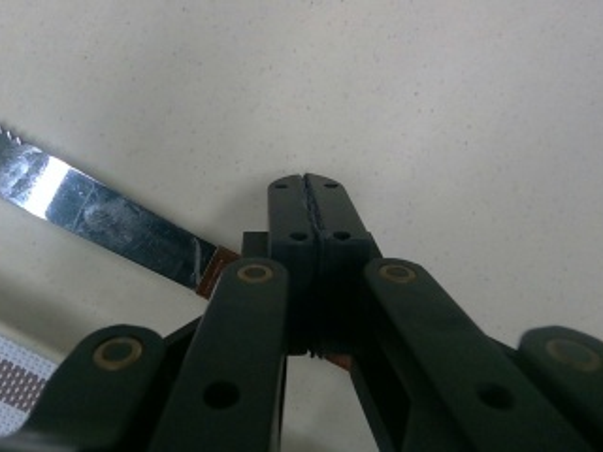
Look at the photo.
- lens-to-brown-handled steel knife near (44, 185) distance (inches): 4.0
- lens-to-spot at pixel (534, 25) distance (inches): 4.5
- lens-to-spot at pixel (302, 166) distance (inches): 4.3
